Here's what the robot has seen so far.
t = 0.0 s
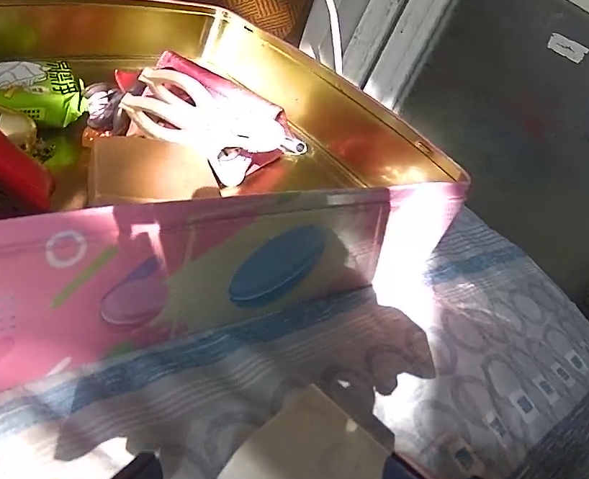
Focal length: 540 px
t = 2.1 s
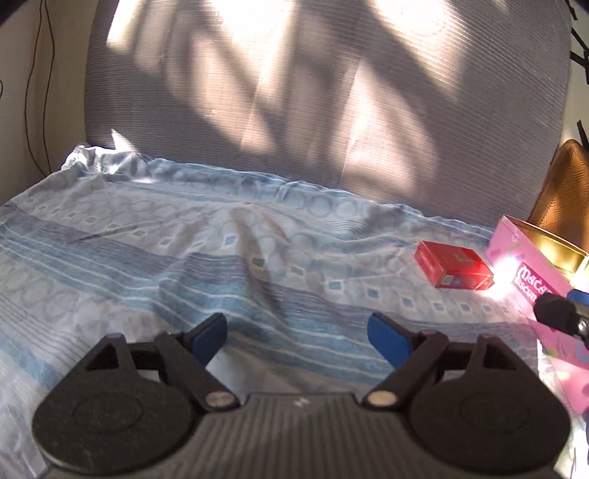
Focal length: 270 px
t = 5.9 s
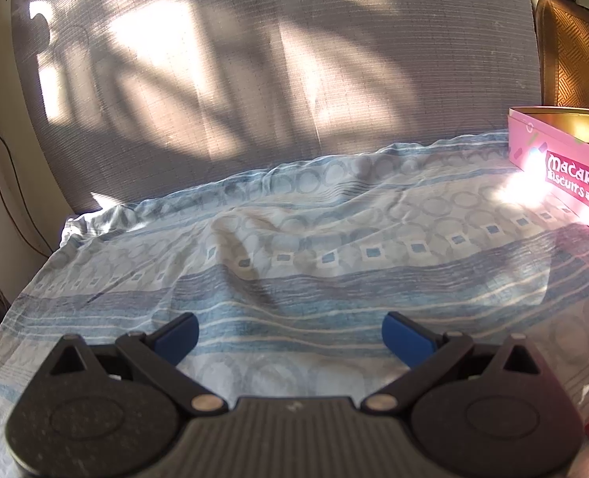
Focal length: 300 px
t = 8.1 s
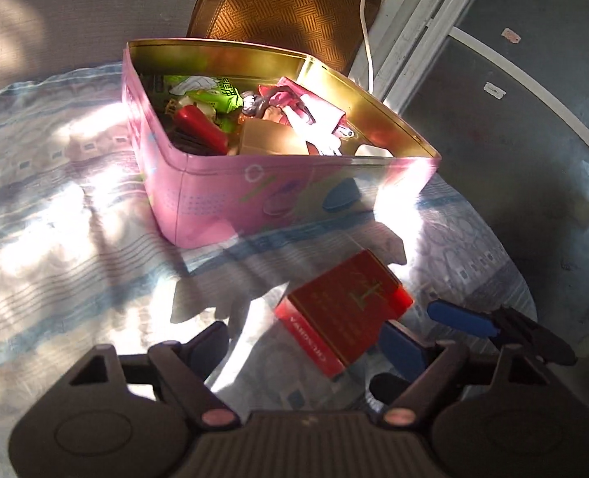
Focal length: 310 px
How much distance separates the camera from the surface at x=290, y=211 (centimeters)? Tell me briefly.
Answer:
Maybe 23.1 centimetres.
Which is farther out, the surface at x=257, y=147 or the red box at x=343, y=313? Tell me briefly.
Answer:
The surface at x=257, y=147.
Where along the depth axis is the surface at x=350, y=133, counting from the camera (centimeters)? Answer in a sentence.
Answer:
It's about 42.1 centimetres away.
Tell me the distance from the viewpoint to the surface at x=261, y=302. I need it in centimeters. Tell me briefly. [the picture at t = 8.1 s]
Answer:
Roughly 18.9 centimetres from the viewpoint.
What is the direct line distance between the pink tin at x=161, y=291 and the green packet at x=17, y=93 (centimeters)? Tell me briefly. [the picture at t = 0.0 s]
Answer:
roughly 20.0 centimetres
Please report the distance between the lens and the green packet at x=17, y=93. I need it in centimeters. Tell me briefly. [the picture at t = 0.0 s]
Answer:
Looks like 29.7 centimetres.
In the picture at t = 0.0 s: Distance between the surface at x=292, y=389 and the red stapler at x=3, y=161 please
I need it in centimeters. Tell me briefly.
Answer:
About 16.5 centimetres.
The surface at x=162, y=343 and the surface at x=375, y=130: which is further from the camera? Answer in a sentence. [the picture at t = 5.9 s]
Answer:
The more distant is the surface at x=375, y=130.
